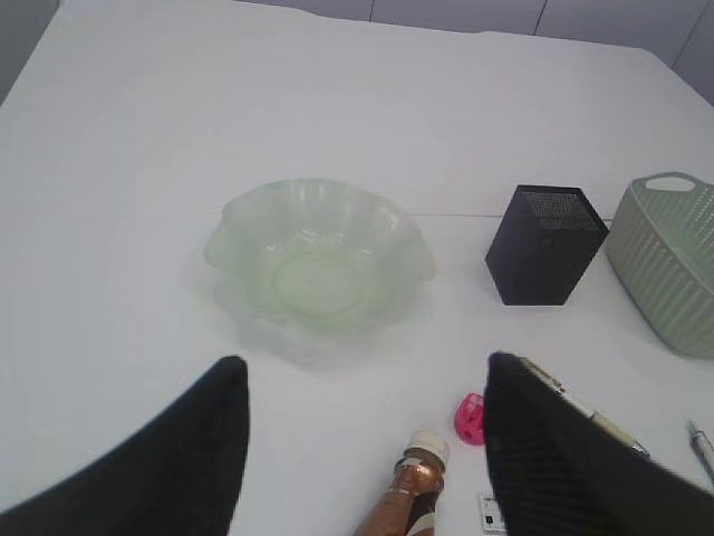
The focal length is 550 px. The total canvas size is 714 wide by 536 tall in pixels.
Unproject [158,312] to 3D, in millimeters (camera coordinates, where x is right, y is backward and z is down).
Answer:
(-183, -507, 57)

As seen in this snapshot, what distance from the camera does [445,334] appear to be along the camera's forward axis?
542mm

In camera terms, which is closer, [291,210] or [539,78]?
[291,210]

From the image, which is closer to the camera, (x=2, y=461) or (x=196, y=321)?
(x=2, y=461)

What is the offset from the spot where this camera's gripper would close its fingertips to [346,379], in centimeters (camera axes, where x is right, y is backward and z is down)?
(-1.2, -36.6, 8.2)

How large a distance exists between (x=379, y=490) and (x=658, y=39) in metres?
1.204

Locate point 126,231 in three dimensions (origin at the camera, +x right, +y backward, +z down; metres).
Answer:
(-0.239, -0.572, -0.019)

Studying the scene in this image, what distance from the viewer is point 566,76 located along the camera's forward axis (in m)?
1.034

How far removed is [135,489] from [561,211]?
1.736ft

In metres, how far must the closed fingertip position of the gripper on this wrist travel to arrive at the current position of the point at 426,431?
0.319

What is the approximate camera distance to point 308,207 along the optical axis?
1.956 feet

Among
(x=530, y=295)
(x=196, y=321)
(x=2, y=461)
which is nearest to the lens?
(x=2, y=461)

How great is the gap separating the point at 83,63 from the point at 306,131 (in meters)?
0.339

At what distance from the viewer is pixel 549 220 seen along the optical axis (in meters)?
0.527

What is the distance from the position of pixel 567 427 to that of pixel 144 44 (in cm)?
92.4

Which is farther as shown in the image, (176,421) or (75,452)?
(75,452)

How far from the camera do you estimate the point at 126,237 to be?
0.567 m

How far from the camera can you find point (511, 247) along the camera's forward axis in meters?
0.568

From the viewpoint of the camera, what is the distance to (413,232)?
0.565 metres

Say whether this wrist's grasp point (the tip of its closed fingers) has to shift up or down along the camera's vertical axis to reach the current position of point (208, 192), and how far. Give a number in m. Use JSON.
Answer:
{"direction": "up", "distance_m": 0.098}

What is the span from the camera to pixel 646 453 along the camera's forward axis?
47.8cm

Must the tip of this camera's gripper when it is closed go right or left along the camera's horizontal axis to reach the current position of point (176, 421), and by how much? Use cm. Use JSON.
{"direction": "left", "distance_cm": 3.2}

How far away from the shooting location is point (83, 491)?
2.78 inches

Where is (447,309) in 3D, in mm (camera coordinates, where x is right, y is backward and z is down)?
(93, -565, 62)

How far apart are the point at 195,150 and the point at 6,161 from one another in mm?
204

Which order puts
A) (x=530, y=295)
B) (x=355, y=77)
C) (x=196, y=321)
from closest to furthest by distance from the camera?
(x=196, y=321) < (x=530, y=295) < (x=355, y=77)

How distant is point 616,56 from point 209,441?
127.3 centimetres
